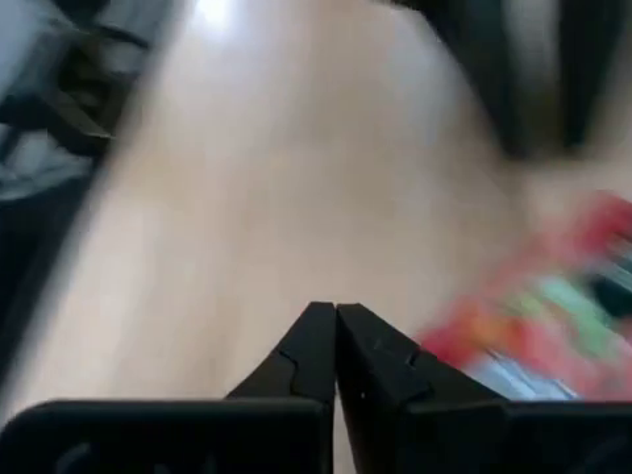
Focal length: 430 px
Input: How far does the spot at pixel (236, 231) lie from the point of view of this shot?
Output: 16.2 cm
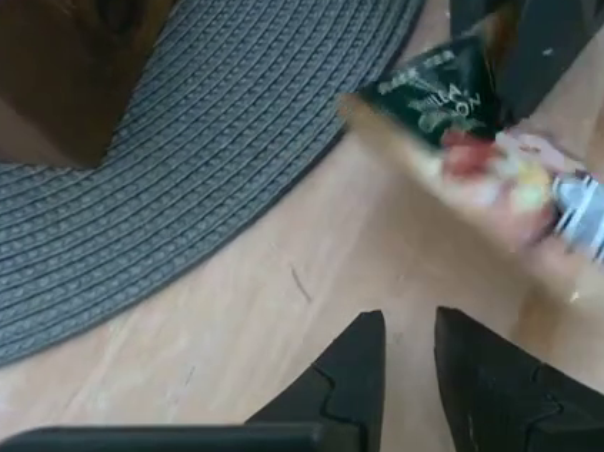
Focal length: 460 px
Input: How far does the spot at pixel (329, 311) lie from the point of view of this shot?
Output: 12.2 cm
